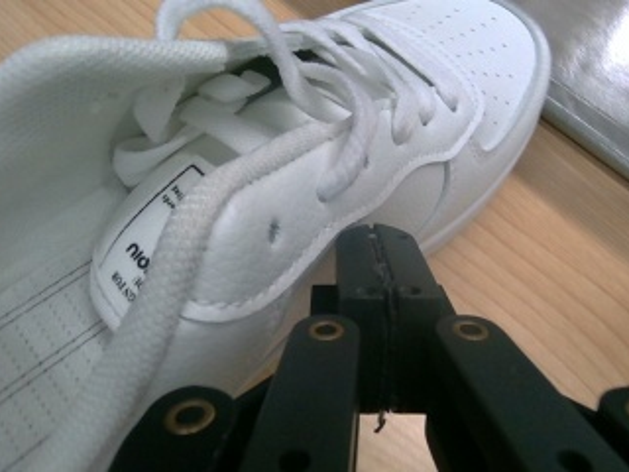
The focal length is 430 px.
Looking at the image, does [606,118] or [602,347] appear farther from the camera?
[606,118]

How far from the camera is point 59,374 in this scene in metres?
0.131

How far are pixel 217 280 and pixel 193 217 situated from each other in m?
0.013

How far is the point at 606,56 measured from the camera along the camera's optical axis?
246mm

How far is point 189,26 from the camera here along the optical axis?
0.217 m

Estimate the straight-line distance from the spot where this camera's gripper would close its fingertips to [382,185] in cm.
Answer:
2.3

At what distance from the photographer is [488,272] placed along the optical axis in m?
0.183

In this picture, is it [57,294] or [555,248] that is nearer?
[57,294]

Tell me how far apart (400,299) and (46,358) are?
11.4cm

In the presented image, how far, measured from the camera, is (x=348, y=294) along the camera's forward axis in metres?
0.081

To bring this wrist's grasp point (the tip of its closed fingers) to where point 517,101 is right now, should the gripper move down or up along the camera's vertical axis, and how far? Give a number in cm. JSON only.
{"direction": "up", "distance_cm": 6.0}

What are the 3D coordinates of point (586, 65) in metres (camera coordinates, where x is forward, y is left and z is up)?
(0.241, -0.160, 0.100)

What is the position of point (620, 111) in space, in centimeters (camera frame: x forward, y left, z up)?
(23.0, -17.2, 7.0)

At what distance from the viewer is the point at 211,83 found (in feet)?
0.395

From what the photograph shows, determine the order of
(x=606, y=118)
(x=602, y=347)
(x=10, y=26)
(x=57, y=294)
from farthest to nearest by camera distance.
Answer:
(x=606, y=118) > (x=10, y=26) > (x=602, y=347) > (x=57, y=294)

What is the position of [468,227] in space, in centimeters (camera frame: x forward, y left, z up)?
(19.1, -7.0, 0.4)

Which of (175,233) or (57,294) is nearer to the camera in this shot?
(175,233)

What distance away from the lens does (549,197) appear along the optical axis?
0.203 metres

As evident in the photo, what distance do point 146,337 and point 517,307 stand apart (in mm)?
155

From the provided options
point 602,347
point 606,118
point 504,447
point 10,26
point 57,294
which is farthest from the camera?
point 606,118

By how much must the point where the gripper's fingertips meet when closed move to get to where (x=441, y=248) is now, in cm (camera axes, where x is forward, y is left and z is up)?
(7.2, -4.1, 0.1)

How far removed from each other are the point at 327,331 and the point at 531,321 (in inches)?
5.43

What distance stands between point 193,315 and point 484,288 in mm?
138

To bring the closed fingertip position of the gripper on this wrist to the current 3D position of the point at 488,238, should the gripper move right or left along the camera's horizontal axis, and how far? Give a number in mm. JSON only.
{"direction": "right", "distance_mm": 65}

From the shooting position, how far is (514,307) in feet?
0.584

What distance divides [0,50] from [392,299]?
0.214 metres

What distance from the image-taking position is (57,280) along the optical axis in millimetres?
146
